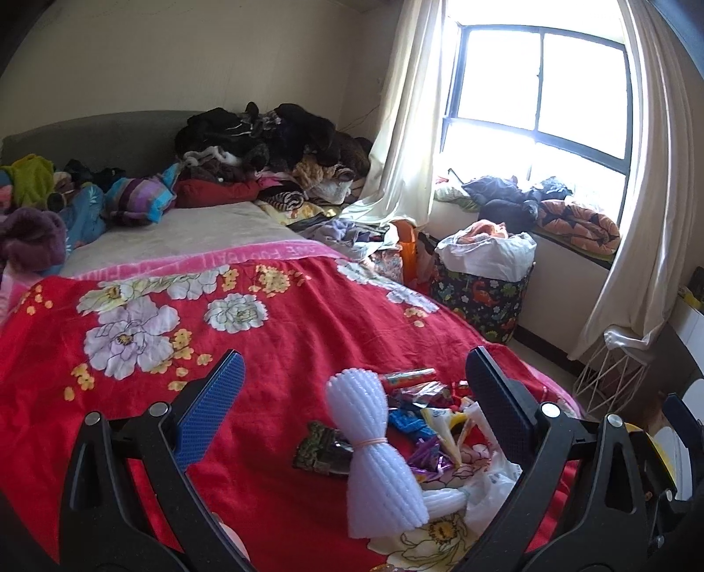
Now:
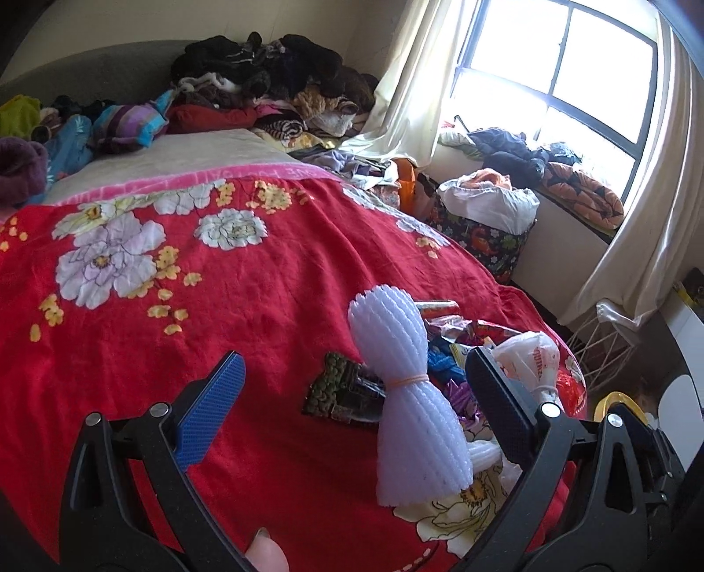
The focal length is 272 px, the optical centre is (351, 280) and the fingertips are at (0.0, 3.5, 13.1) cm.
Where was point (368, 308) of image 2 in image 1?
[337, 388]
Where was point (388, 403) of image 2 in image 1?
[353, 460]
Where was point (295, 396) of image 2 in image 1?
[286, 454]
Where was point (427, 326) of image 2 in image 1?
[395, 396]
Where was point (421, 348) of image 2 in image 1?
[378, 418]
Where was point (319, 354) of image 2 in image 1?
[305, 422]
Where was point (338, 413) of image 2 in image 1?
[319, 467]
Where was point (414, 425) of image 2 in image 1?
[372, 476]
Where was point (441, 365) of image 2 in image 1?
[411, 427]
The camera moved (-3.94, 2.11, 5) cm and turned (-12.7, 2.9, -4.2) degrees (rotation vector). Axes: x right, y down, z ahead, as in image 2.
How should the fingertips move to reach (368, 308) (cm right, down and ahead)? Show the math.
Same point in image 1: (337, 388)
Lens distortion: small
Corrected for the turn = (337, 388) rotated by (12.7, -2.9, 4.2) degrees = (319, 322)
Disparity in x = 319 - 368 = -49 px
Pixels from centre = 319 - 351 = -32 px
Depth = (focal length × move right - pixels from centre × move ahead) / disparity = (272 × (-3.94) - (-32) × 5) / (-49) = (-1071.68 - (-160)) / (-49) = -911.68 / (-49) = 18.6 cm
Right of the camera = (x - centre x) × depth / focal length = (368 - 351) × 18.6 / 272 = 1.2 cm
Down from the camera = (y - centre y) × depth / focal length = (308 - 280) × 18.6 / 272 = 1.9 cm
Offset = (right, down, depth) - fingertips = (1.2, 1.9, 18.6) - (0.0, 3.5, 13.1) = (1.2, -1.6, 5.5) cm
Would the fingertips close on that exact spot? no
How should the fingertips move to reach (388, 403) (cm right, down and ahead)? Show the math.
Same point in image 1: (353, 460)
Lens distortion: too large to triangulate
Estimated depth ≈ 15.0 cm
Right of the camera ≈ 2.2 cm
Down from the camera ≈ 7.4 cm
Offset = (right, down, depth) - fingertips = (2.2, 7.4, 15.0) - (0.0, 3.5, 13.1) = (2.2, 3.9, 1.9) cm
Would the fingertips close on that exact spot? no
